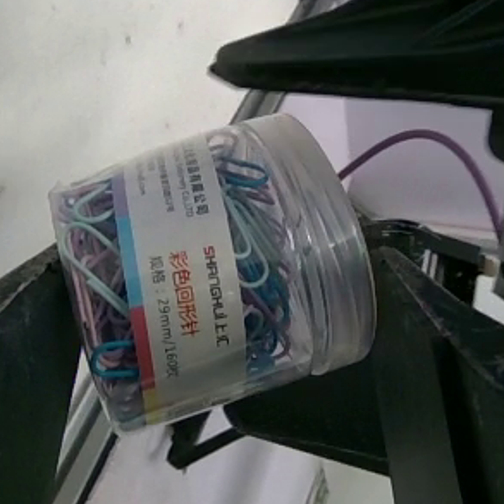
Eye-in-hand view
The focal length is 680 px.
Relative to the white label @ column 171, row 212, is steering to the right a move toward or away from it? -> Away from
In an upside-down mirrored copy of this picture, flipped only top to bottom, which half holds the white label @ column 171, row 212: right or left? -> Left
